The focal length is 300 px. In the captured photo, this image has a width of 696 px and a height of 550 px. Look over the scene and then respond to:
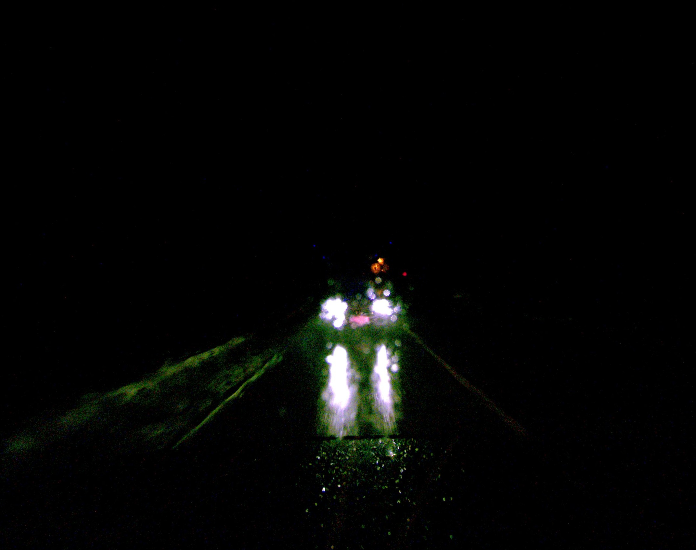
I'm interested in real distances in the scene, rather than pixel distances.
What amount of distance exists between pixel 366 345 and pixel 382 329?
2499 mm

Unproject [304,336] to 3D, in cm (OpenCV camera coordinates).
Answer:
(-141, 197, 953)

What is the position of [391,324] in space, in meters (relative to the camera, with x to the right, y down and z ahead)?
(1.72, 1.98, 11.64)

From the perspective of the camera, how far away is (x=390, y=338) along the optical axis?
29.0 feet

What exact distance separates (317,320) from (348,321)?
4294mm

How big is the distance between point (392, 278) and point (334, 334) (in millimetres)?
58324

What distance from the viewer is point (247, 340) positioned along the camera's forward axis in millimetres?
8622

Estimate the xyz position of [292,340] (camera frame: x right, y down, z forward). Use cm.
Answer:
(-166, 197, 890)

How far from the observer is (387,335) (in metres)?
9.72

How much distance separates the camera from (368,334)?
925 centimetres

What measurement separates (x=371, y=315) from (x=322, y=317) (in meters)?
4.75

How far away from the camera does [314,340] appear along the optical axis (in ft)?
29.4

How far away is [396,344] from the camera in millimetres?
8023

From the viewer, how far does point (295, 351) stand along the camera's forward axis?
768cm

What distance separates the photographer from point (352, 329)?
9.29m

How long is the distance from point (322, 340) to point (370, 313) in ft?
6.48

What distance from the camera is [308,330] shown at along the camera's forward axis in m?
10.5

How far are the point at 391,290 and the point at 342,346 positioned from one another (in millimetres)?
43549
